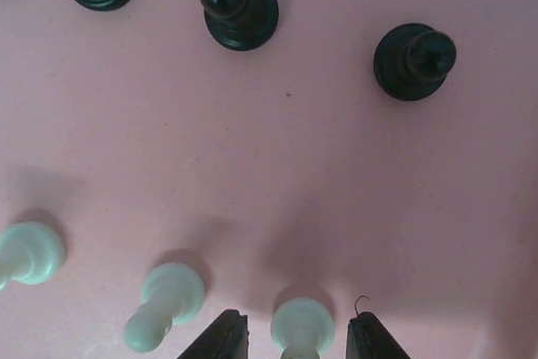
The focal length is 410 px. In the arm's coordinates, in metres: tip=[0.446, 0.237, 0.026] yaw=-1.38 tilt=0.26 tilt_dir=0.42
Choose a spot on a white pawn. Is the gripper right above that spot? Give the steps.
White pawn: at (173, 289)
Spot straight below the gripper: (300, 334)
Error right in the picture ≈ -0.031 m
Error up in the picture ≈ 0.009 m
Picture right, in the arm's axes = (cos(yaw), sin(yaw)) = (cos(-1.38), sin(-1.38)) = (0.190, -0.982)
Picture up, in the arm's axes = (-sin(yaw), cos(yaw)) = (0.982, 0.190)
Move = error right × picture right + error up × picture up = -0.031 × (0.190, -0.982) + 0.009 × (0.982, 0.190) = (0.003, 0.032) m
Target = tip + move = (0.446, 0.237) + (0.003, 0.032) = (0.449, 0.269) m
Length of the move = √(0.003² + 0.032²) = 0.032 m
Lined up (within 0.02 m)? 0.032 ≥ 0.02, so no
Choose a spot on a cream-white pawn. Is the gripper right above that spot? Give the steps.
Cream-white pawn: at (28, 256)
Spot straight below the gripper: (300, 334)
Error right in the picture ≈ -0.065 m
Error up in the picture ≈ 0.017 m
Picture right, in the arm's axes = (cos(yaw), sin(yaw)) = (cos(-1.38), sin(-1.38)) = (0.190, -0.982)
Picture up, in the arm's axes = (-sin(yaw), cos(yaw)) = (0.982, 0.190)
Move = error right × picture right + error up × picture up = -0.065 × (0.190, -0.982) + 0.017 × (0.982, 0.190) = (0.004, 0.067) m
Target = tip + move = (0.446, 0.237) + (0.004, 0.067) = (0.450, 0.304) m
Length of the move = √(0.004² + 0.067²) = 0.067 m
Lined up (within 0.02 m)? 0.067 ≥ 0.02, so no
